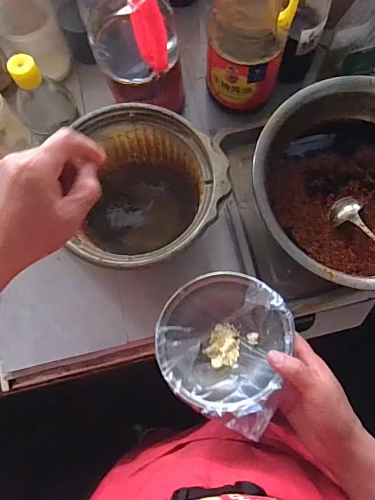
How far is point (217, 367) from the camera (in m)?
0.41
